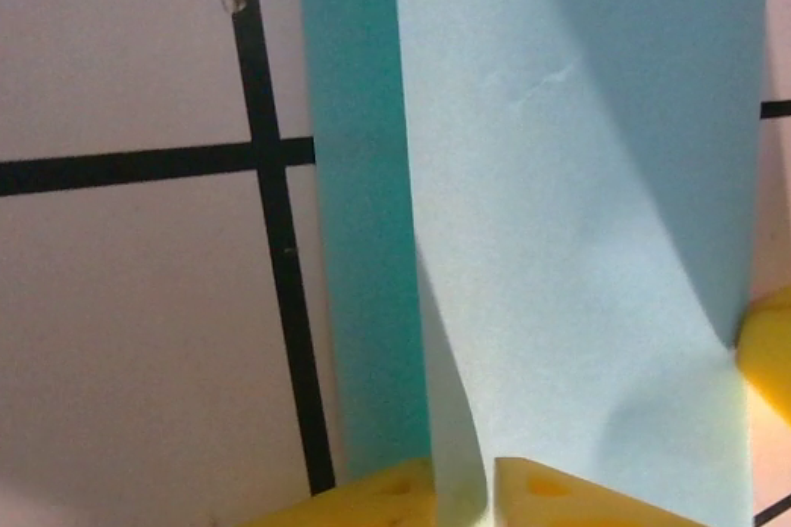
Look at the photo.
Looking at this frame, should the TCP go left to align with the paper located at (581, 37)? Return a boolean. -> false
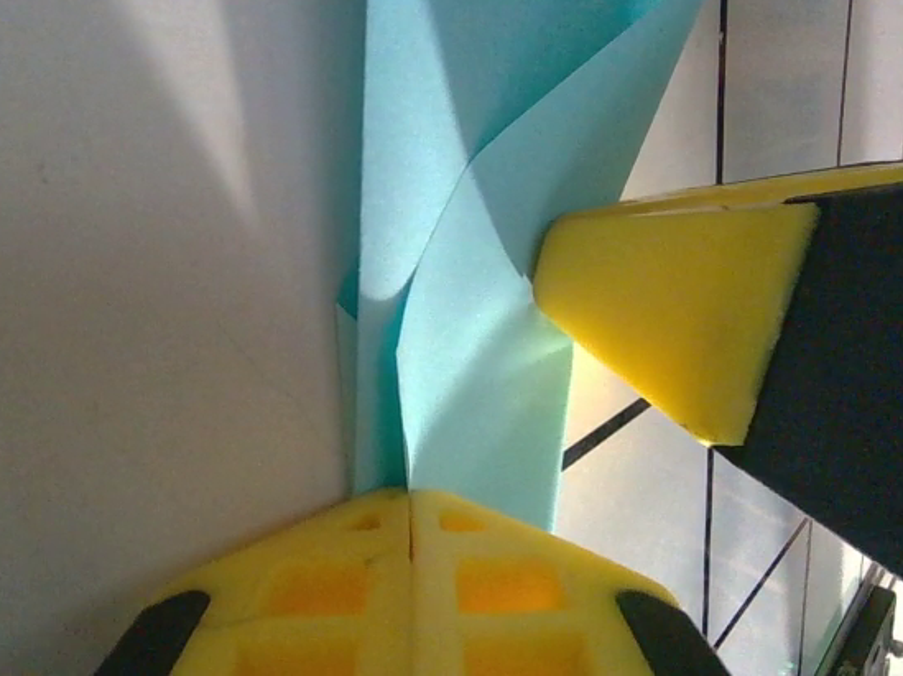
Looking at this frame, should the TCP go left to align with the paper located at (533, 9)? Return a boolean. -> false
